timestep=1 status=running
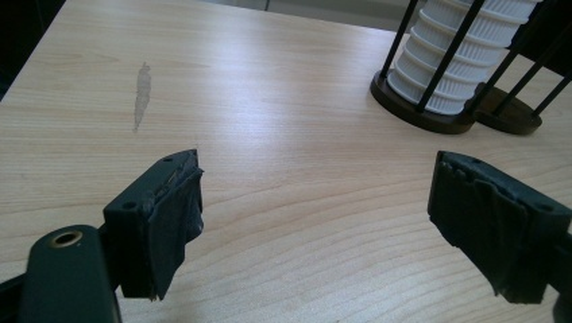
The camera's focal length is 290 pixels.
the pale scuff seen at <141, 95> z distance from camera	8 in
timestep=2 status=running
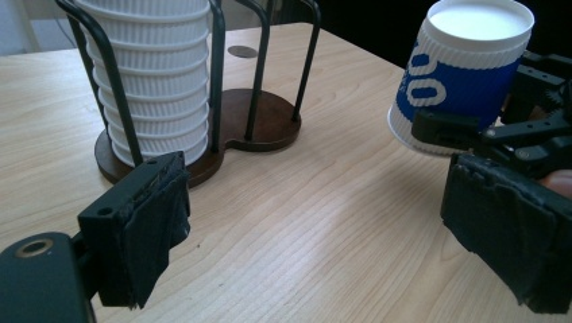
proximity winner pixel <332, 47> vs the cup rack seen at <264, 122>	The cup rack seen at <264, 122>
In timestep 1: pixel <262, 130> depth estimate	8 in
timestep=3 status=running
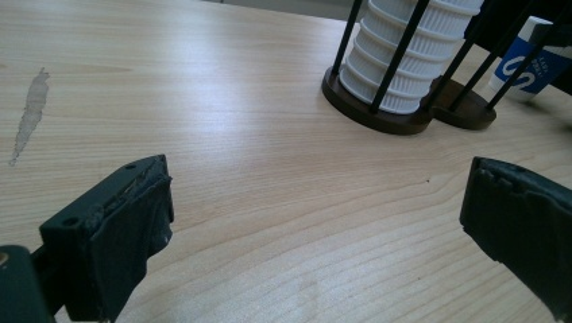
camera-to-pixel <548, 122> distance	15 in
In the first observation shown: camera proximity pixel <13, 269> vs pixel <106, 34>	Pixel <13, 269>
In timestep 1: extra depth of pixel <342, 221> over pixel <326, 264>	1 in
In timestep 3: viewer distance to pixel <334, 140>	9 in
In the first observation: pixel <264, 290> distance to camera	5 in
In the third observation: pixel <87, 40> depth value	9 in
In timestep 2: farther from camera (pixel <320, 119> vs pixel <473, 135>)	Pixel <320, 119>
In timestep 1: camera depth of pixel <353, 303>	5 in
